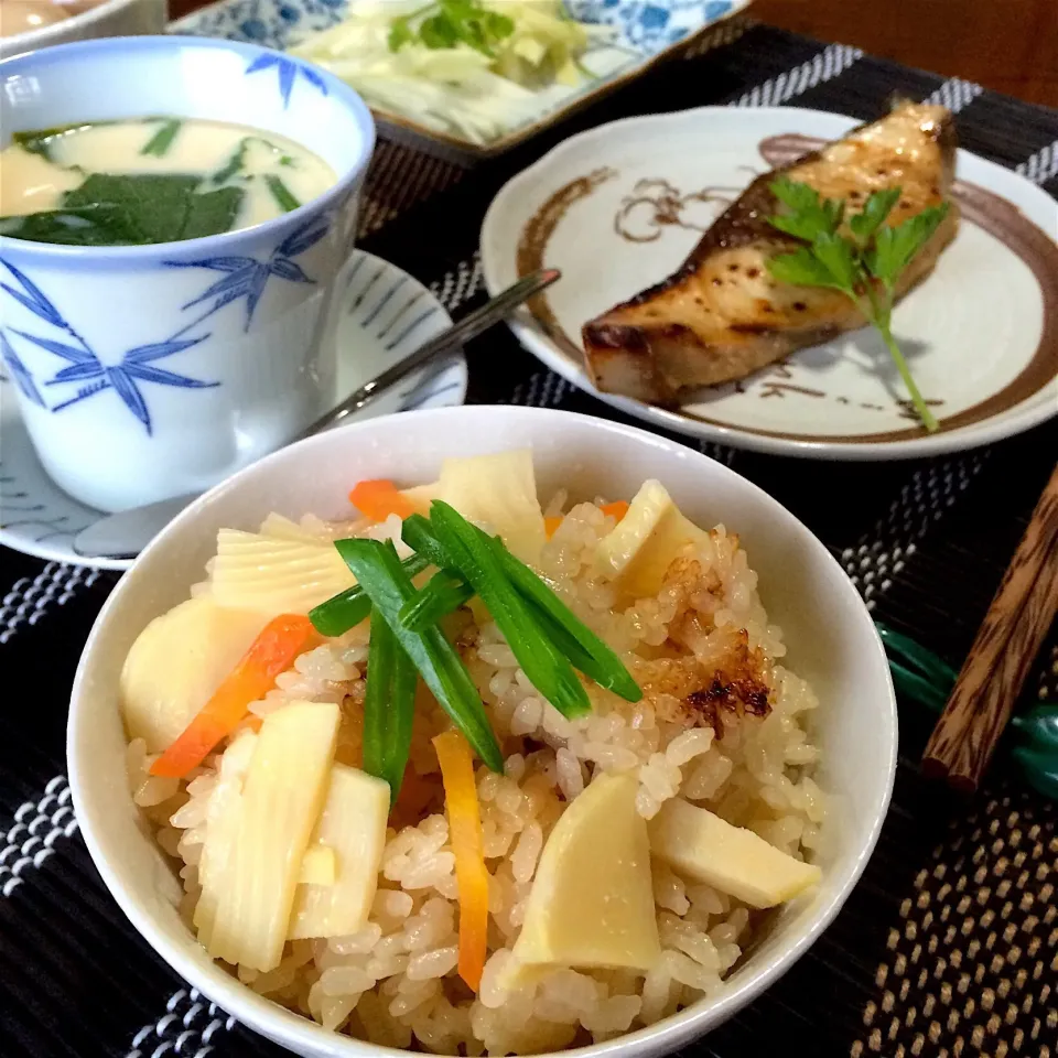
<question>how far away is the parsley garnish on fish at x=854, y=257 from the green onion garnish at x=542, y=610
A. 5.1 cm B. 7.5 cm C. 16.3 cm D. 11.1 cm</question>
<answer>C</answer>
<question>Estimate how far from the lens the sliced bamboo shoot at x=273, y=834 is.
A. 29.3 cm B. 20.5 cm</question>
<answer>B</answer>
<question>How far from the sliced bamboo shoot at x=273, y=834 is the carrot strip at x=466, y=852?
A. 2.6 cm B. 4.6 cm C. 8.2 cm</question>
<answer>A</answer>
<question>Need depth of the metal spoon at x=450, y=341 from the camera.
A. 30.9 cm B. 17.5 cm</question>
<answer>A</answer>
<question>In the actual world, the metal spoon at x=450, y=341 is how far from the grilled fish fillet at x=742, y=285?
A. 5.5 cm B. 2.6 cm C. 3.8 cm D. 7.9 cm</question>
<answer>D</answer>
